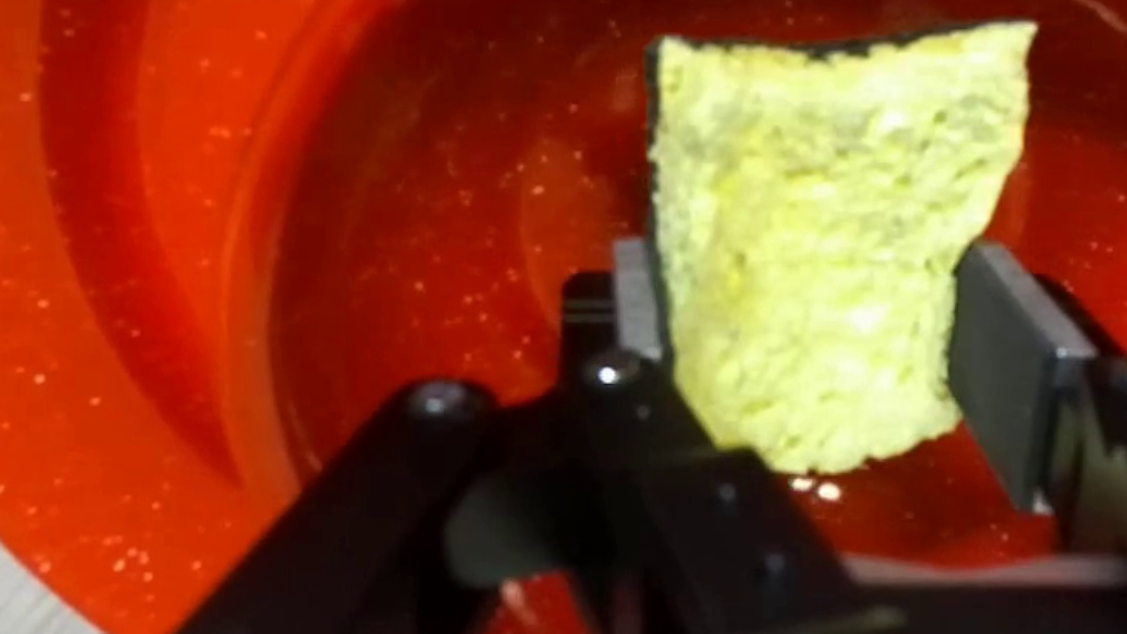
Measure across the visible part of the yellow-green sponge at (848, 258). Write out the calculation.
Actual size ≈ 6.2 cm
Edges: (840, 48), (856, 468)
Size in pixels = sqrt((856 - 840)^2 + (468 - 48)^2) = 420 px
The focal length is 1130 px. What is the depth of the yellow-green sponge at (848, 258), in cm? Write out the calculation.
Depth = focal length * actual size / size in pixels = 1130 * 6.2 / 420 = 16.7 cm
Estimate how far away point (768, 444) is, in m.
0.163
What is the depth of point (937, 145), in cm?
15.3
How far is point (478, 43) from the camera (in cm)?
17.3
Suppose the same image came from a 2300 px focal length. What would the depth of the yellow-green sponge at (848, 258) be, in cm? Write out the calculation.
Depth = focal length * actual size / size in pixels = 2300 * 6.2 / 420 = 34.0 cm
